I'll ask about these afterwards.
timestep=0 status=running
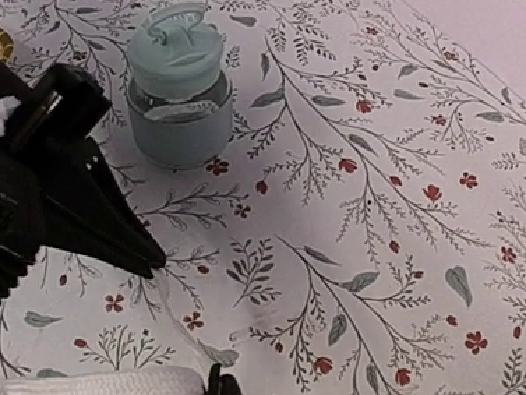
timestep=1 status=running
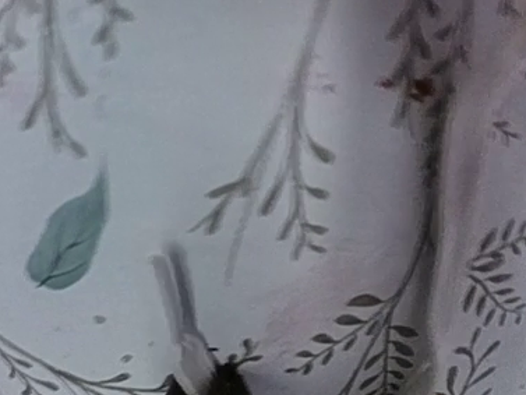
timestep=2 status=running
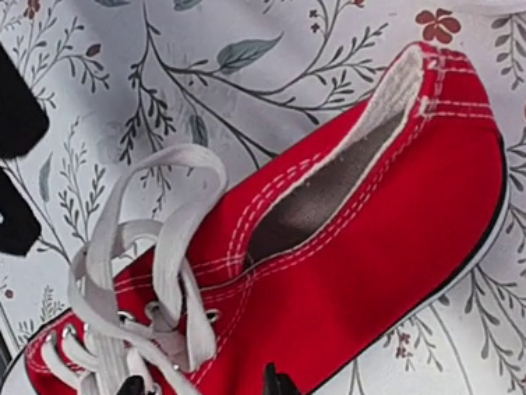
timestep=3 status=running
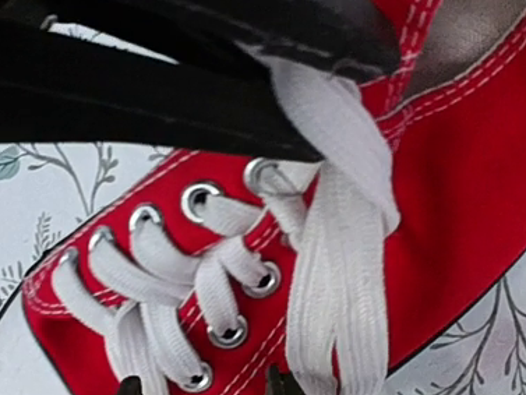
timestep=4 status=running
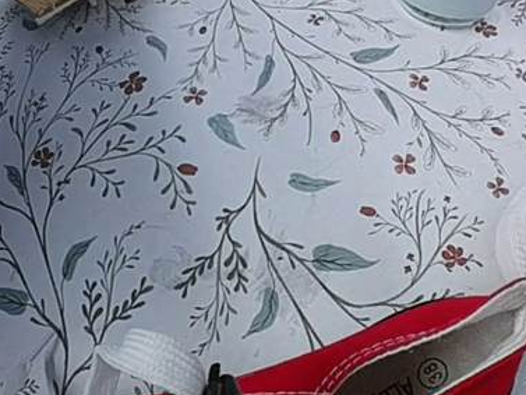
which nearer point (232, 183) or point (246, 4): point (232, 183)
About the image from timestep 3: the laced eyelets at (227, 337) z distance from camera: 11.5 cm
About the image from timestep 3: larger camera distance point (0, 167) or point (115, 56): point (0, 167)
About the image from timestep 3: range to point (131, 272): 10.6 cm
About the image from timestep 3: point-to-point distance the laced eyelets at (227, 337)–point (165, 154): 7.4 cm
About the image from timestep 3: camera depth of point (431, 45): 9.4 cm
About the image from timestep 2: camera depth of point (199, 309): 13.9 cm
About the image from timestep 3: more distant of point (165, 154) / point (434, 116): point (165, 154)
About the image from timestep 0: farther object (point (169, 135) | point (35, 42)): point (35, 42)
